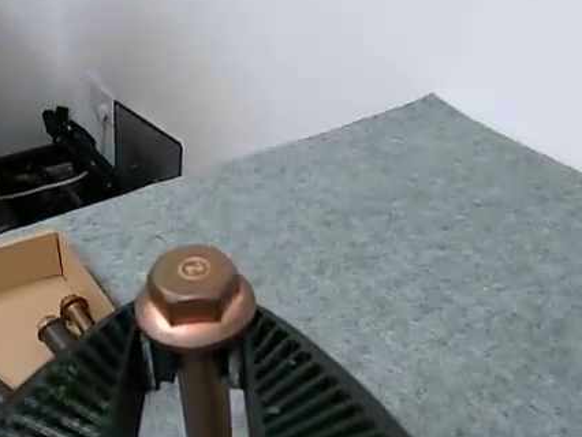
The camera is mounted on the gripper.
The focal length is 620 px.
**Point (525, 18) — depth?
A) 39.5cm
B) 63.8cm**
B

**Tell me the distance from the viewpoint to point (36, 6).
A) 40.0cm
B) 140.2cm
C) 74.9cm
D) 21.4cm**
B

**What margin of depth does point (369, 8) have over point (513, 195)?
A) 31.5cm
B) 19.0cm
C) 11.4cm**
B

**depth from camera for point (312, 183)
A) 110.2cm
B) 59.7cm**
B

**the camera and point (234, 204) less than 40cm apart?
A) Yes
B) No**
B

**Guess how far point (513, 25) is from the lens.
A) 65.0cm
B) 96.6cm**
A

